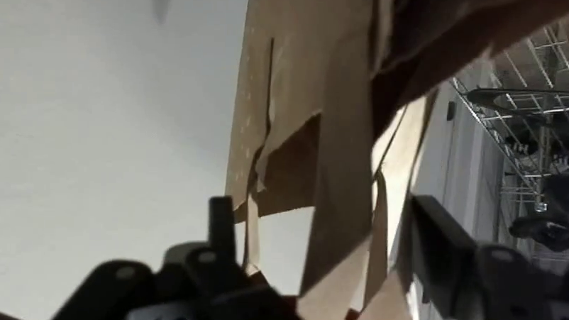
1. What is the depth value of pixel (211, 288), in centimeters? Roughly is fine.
11 cm
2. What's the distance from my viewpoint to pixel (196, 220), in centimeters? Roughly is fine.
60 cm
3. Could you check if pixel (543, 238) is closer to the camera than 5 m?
yes
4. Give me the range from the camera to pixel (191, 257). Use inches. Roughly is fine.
5 in
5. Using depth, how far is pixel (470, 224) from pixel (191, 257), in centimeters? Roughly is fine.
190 cm
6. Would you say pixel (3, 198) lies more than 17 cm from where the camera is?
yes
